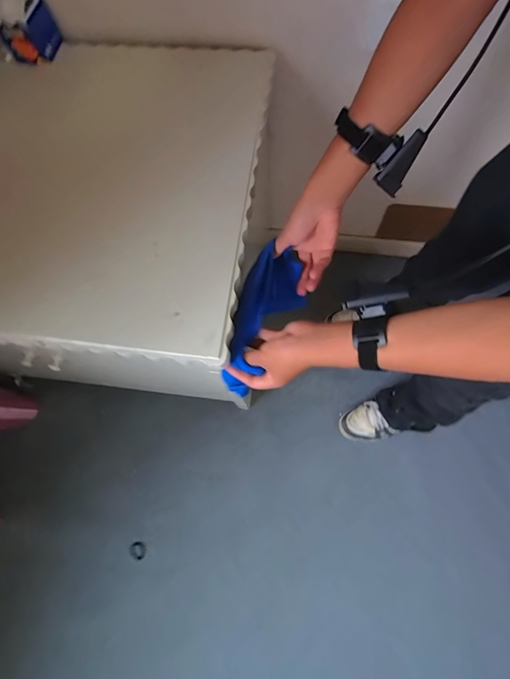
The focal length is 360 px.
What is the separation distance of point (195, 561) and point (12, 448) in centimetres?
62.4

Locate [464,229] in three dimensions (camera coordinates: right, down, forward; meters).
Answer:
(0.318, -0.168, 0.535)

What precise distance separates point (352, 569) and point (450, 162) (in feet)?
3.35

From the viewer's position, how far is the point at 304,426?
107.7 cm

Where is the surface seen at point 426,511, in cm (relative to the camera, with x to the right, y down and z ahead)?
(43.7, 43.4, 92.7)

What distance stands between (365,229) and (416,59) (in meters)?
0.77

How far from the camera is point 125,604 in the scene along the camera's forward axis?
0.94 m

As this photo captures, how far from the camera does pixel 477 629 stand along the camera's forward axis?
91.2 centimetres

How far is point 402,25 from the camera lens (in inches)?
13.14

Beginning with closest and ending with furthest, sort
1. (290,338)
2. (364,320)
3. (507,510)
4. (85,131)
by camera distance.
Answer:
(364,320), (290,338), (85,131), (507,510)

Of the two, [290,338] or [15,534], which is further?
[15,534]

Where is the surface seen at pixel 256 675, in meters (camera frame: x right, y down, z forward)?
(0.005, 0.838, 0.932)

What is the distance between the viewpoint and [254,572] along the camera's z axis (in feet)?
3.10

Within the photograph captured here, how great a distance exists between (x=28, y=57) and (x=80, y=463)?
101.4cm

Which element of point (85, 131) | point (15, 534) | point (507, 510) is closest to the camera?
point (85, 131)

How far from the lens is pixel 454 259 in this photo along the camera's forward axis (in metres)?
0.54

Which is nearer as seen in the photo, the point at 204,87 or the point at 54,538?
the point at 204,87

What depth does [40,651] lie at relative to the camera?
91.1cm

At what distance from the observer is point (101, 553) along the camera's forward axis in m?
1.01

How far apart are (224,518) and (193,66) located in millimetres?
1160

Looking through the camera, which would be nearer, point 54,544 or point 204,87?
point 204,87

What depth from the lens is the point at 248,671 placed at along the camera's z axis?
3.031 ft

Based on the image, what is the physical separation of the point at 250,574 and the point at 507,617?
2.089ft
